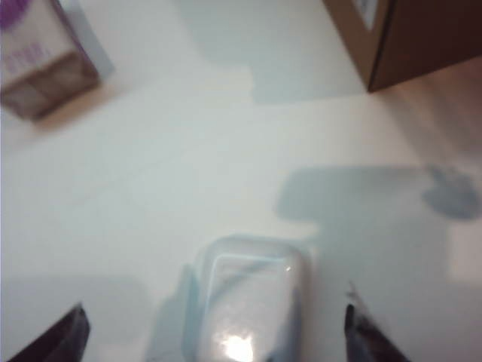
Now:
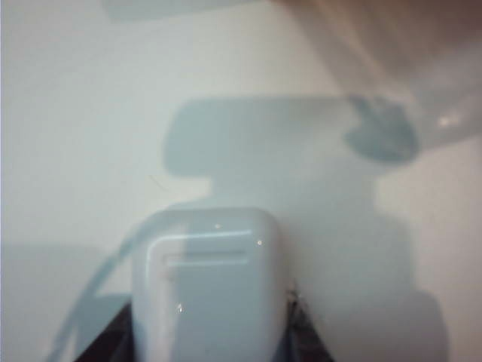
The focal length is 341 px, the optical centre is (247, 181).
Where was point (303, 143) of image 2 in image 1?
[389, 199]
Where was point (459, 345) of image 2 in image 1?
out of view
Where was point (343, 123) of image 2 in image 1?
[421, 186]
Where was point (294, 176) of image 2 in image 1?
[381, 222]
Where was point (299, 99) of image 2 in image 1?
[387, 167]
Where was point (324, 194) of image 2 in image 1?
[404, 238]
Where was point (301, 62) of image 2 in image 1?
[389, 141]
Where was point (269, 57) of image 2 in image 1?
[365, 137]
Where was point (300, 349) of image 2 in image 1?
on the gripper
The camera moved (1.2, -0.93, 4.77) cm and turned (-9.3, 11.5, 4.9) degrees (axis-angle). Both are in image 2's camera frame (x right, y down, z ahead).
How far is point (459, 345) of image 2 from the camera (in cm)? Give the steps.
Same point in image 1: out of view, so can't triangulate
Depth ≈ 10.2 cm
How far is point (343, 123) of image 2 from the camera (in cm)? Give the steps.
Same point in image 1: (421, 186)
Lens distortion: small
With the camera's turn undone = (421, 186) rotated by (9.3, -11.5, -4.9) degrees = (341, 121)
Parallax in x = 341 - 343 = -2 px, too small to triangulate
Depth ≈ 11.0 cm
